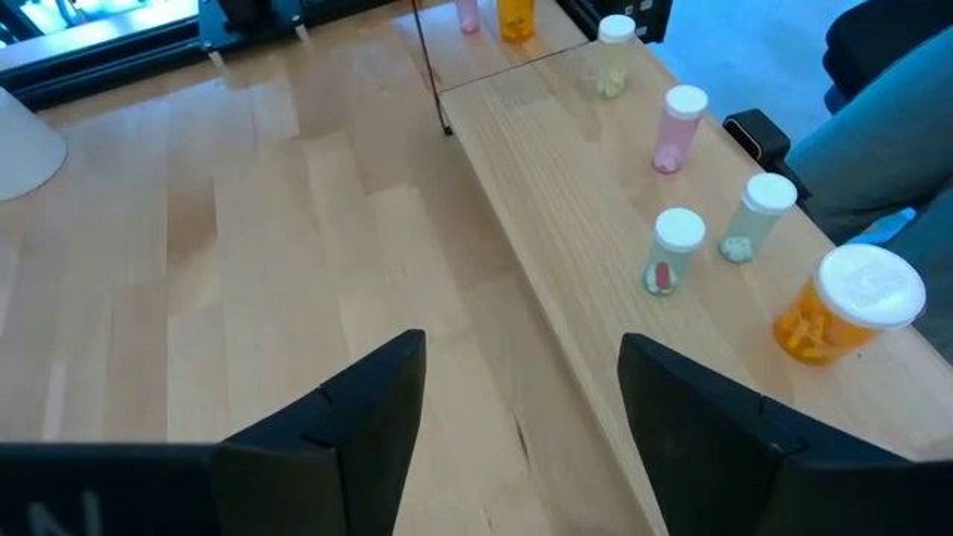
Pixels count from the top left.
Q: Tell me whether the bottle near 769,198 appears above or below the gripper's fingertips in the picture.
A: The bottle near 769,198 appears above the gripper's fingertips in the picture.
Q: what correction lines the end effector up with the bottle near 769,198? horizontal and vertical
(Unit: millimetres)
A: Move the gripper 152 millimeters right and 3 millimeters up.
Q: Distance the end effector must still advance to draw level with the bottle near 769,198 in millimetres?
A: Around 172 millimeters to go.
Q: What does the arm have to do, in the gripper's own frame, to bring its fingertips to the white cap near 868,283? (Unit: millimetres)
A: The hand-frame displacement from the fingertips to the white cap near 868,283 is 178 millimeters right, 28 millimeters down and 120 millimeters forward.
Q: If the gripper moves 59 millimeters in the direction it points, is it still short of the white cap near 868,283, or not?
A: yes
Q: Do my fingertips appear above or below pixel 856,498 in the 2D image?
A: The fingertips appear above pixel 856,498 in the 2D image.
